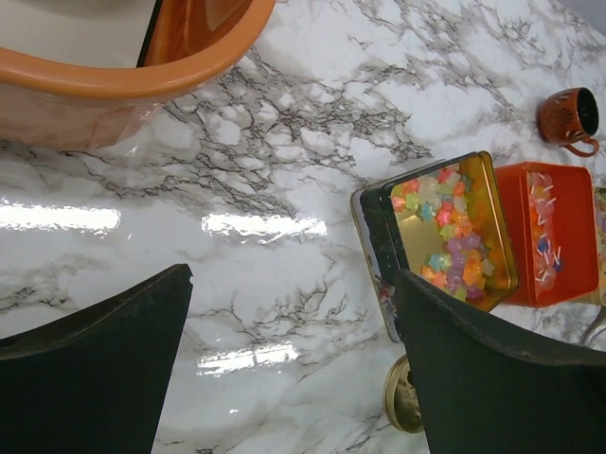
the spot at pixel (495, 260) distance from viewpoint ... 45.3 cm
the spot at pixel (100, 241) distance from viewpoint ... 25.8 cm
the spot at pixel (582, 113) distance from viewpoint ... 56.9 cm
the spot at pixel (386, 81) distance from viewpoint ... 41.2 cm
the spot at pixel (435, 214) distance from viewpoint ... 42.6 cm
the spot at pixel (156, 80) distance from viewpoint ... 11.8 cm
